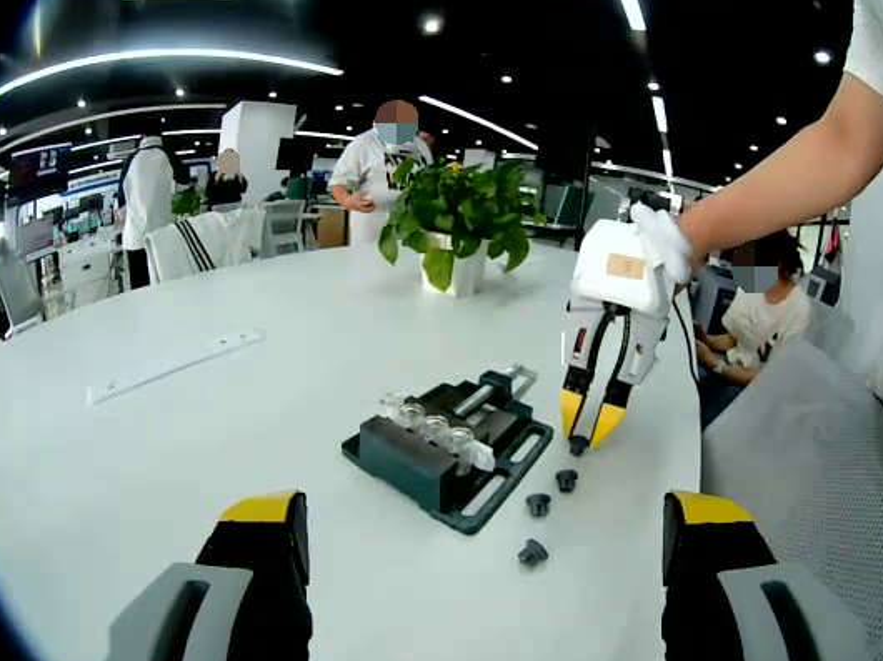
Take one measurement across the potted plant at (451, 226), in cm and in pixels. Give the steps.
Real size ≈ 28.4 cm
Edges: (387, 225), (524, 229)
Size in the image = √((524 − 387)² + (229 − 225)²) = 137 px
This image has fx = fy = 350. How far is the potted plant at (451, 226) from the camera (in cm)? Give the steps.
Distance from the camera = focal length × real size ÷ size in the image = 350 × 28.4 ÷ 137 = 72.6 cm
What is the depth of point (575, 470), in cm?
29.6
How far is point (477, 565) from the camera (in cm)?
20.0
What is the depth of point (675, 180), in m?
4.546
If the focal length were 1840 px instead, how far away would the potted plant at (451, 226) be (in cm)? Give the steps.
Distance from the camera = focal length × real size ÷ size in the image = 1840 × 28.4 ÷ 137 = 381.4 cm
